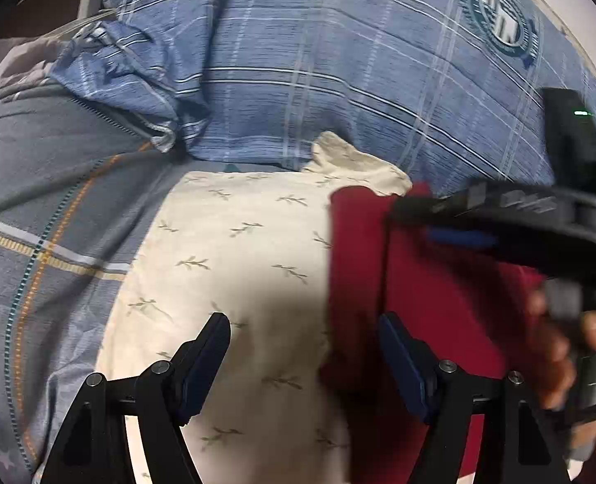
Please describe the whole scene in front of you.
A cream cloth item printed with small leafy sprigs lies in the middle, with dark red fabric to its right. Blue plaid fabric stretches across the top, and grey-blue fabric with coloured stripes is on the left. My two jaws with dark blue pads reach in from the bottom, and a hand and another black gripper are at the right.
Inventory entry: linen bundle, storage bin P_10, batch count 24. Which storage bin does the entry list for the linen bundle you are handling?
P_10
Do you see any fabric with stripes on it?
Yes, there is.
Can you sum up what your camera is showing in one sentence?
Several pieces of fabric in different colours and patterns lie together, with black gripper jaws in front of them and a second gripper coming in from the right.
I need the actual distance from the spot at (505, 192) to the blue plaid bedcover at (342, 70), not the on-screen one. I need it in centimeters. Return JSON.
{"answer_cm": 22.3}
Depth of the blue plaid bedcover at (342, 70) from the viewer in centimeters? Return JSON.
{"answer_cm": 22.8}
